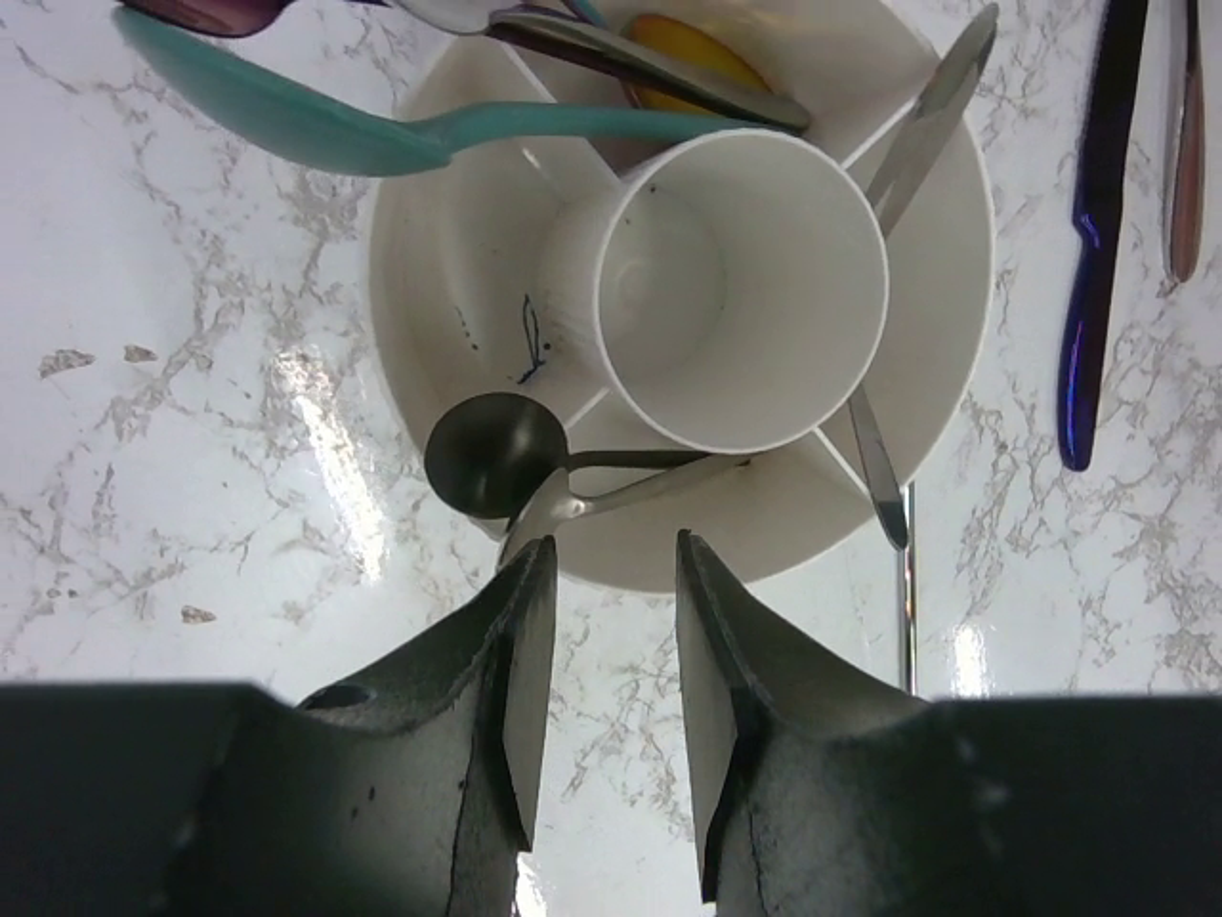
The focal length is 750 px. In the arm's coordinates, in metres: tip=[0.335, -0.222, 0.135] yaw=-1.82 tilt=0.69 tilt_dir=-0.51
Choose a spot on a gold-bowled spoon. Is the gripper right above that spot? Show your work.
Gold-bowled spoon: at (697, 46)
Where the gripper would land: (580, 498)
Error right in the image ~ 0.036 m
Error up in the image ~ 0.114 m
Image right, in the arm's axes = (cos(yaw), sin(yaw)) = (cos(-1.82), sin(-1.82)) = (-0.247, -0.969)
Image up, in the arm's axes = (-sin(yaw), cos(yaw)) = (0.969, -0.247)
Move = error right * image right + error up * image up = 0.036 * (-0.247, -0.969) + 0.114 * (0.969, -0.247) = (0.102, -0.063) m
New position = tip + move = (0.335, -0.222) + (0.102, -0.063) = (0.437, -0.285) m
Distance to move = sqrt(0.102**2 + (-0.063)**2) = 0.120 m
Lined up (within 0.02 m)? 0.120 >= 0.02, so no
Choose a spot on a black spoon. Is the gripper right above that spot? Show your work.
Black spoon: at (499, 457)
Where the gripper would land: (580, 498)
Error right in the image ~ -0.022 m
Error up in the image ~ 0.018 m
Image right, in the arm's axes = (cos(yaw), sin(yaw)) = (cos(-1.82), sin(-1.82)) = (-0.247, -0.969)
Image up, in the arm's axes = (-sin(yaw), cos(yaw)) = (0.969, -0.247)
Move = error right * image right + error up * image up = -0.022 * (-0.247, -0.969) + 0.018 * (0.969, -0.247) = (0.023, 0.017) m
New position = tip + move = (0.335, -0.222) + (0.023, 0.017) = (0.358, -0.205) m
Distance to move = sqrt(0.023**2 + 0.017**2) = 0.029 m
Lined up (within 0.02 m)? 0.029 >= 0.02, so no
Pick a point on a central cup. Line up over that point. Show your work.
Central cup: at (743, 287)
Where the gripper would land: (580, 498)
Error right in the image ~ 0.055 m
Error up in the image ~ 0.053 m
Image right, in the arm's axes = (cos(yaw), sin(yaw)) = (cos(-1.82), sin(-1.82)) = (-0.247, -0.969)
Image up, in the arm's axes = (-sin(yaw), cos(yaw)) = (0.969, -0.247)
Move = error right * image right + error up * image up = 0.055 * (-0.247, -0.969) + 0.053 * (0.969, -0.247) = (0.038, -0.066) m
New position = tip + move = (0.335, -0.222) + (0.038, -0.066) = (0.373, -0.288) m
Distance to move = sqrt(0.038**2 + (-0.066)**2) = 0.076 m
Lined up already (within 0.02 m)? 0.076 >= 0.02, so no
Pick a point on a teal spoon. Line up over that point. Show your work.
Teal spoon: at (384, 134)
Where the gripper would land: (580, 498)
Error right in the image ~ -0.036 m
Error up in the image ~ 0.069 m
Image right, in the arm's axes = (cos(yaw), sin(yaw)) = (cos(-1.82), sin(-1.82)) = (-0.247, -0.969)
Image up, in the arm's axes = (-sin(yaw), cos(yaw)) = (0.969, -0.247)
Move = error right * image right + error up * image up = -0.036 * (-0.247, -0.969) + 0.069 * (0.969, -0.247) = (0.076, 0.018) m
New position = tip + move = (0.335, -0.222) + (0.076, 0.018) = (0.411, -0.204) m
Distance to move = sqrt(0.076**2 + 0.018**2) = 0.078 m
Lined up already (within 0.02 m)? 0.078 >= 0.02, so no
